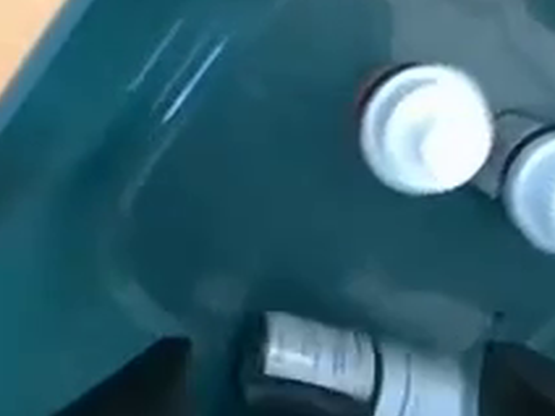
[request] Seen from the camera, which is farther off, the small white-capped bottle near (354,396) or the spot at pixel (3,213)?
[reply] The small white-capped bottle near (354,396).
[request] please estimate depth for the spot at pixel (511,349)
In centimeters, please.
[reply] 10.1 cm.
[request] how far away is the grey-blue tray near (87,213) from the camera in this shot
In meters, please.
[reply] 0.150 m.
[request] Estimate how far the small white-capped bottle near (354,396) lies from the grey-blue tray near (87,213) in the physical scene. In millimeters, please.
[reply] 57 mm.
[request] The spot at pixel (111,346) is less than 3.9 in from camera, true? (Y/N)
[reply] N.
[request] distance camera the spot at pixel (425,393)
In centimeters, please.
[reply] 15.1 cm.
